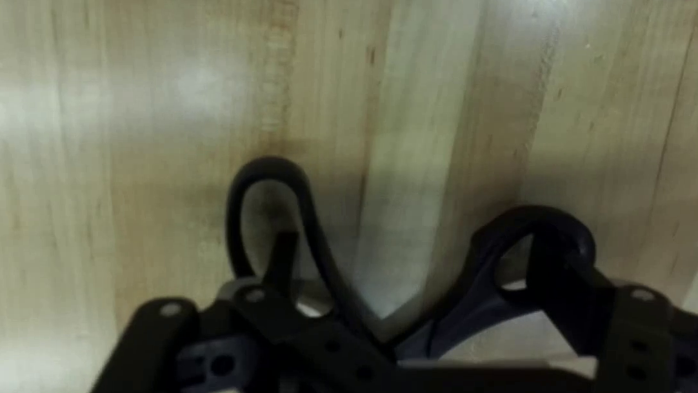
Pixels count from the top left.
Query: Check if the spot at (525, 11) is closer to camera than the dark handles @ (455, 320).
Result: Yes
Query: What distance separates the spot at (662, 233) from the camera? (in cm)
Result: 17.8
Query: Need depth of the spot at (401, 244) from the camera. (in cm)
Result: 16.3
